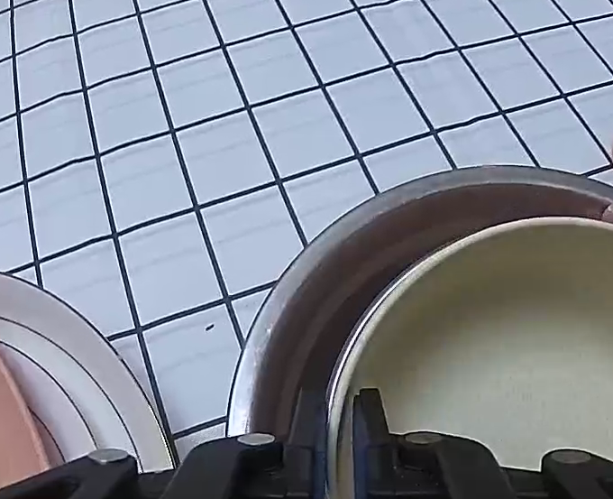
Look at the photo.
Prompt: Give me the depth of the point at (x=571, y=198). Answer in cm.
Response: I'd estimate 23.3 cm.

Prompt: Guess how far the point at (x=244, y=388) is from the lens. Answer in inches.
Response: Roughly 8.0 in from the viewpoint.

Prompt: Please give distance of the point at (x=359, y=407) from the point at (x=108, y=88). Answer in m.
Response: 0.264 m or so.

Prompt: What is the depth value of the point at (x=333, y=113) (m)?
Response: About 0.327 m.

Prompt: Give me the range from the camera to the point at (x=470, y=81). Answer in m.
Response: The camera is 0.335 m from the point at (x=470, y=81).

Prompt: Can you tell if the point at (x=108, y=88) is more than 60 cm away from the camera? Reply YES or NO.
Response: NO

